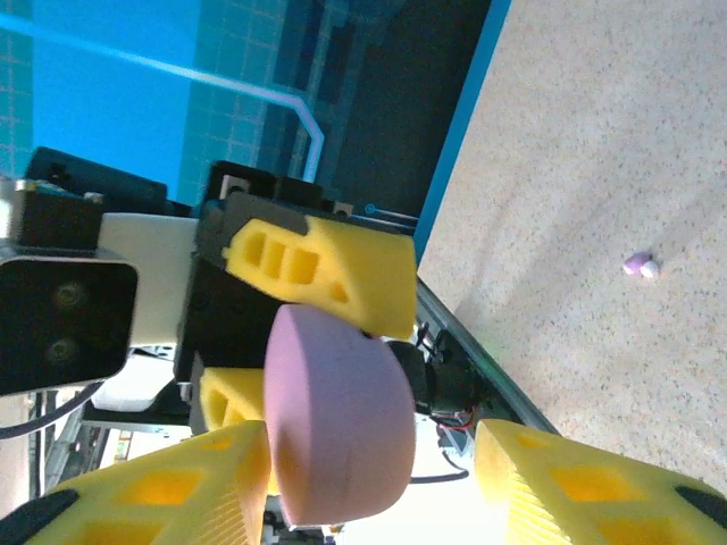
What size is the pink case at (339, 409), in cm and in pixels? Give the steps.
Real span ≈ 4.2 cm
Opposite edges: (339, 319), (339, 521)
Span in pixels = 521 - 319 = 202 px
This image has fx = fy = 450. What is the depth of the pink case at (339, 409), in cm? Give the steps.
Depth = focal length * real span / span in pixels = 450 * 4.2 / 202 = 9.4 cm
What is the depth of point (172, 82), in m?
0.626
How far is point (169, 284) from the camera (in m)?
0.167
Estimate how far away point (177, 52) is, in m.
0.613
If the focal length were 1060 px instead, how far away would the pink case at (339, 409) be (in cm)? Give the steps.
Depth = focal length * real span / span in pixels = 1060 * 4.2 / 202 = 22.0 cm
